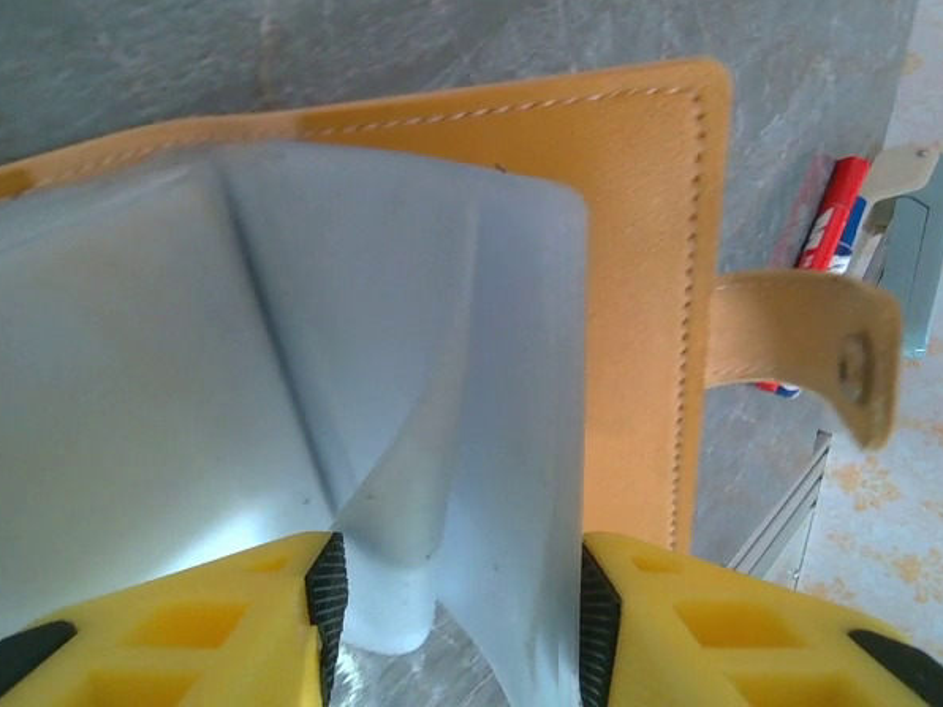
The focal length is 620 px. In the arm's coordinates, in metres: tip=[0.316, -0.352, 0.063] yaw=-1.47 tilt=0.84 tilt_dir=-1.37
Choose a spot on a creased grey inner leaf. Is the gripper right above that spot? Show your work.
Creased grey inner leaf: pixel (348, 345)
Going straight down, the gripper lands at: (300, 459)
Error right in the picture ≈ 0.004 m
Error up in the picture ≈ 0.026 m
Picture right, in the arm's axes = (cos(yaw), sin(yaw)) = (cos(-1.47), sin(-1.47)) = (0.101, -0.995)
Picture up, in the arm's axes = (-sin(yaw), cos(yaw)) = (0.995, 0.101)
Move = error right × picture right + error up × picture up = 0.004 × (0.101, -0.995) + 0.026 × (0.995, 0.101) = (0.026, -0.001) m
Target = tip + move = (0.316, -0.352) + (0.026, -0.001) = (0.342, -0.353) m
Length of the move = √(0.026² + (-0.001)²) = 0.026 m
Lined up (within 0.02 m)? 0.026 ≥ 0.02, so no
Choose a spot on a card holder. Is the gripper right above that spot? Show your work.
Card holder: pixel (647, 263)
Going straight down, the gripper lands at: (300, 459)
Error right in the picture ≈ 0.033 m
Error up in the picture ≈ 0.040 m
Picture right, in the arm's axes = (cos(yaw), sin(yaw)) = (cos(-1.47), sin(-1.47)) = (0.101, -0.995)
Picture up, in the arm's axes = (-sin(yaw), cos(yaw)) = (0.995, 0.101)
Move = error right × picture right + error up × picture up = 0.033 × (0.101, -0.995) + 0.040 × (0.995, 0.101) = (0.043, -0.029) m
Target = tip + move = (0.316, -0.352) + (0.043, -0.029) = (0.359, -0.381) m
Length of the move = √(0.043² + (-0.029)²) = 0.052 m
Lined up (within 0.02 m)? 0.052 ≥ 0.02, so no
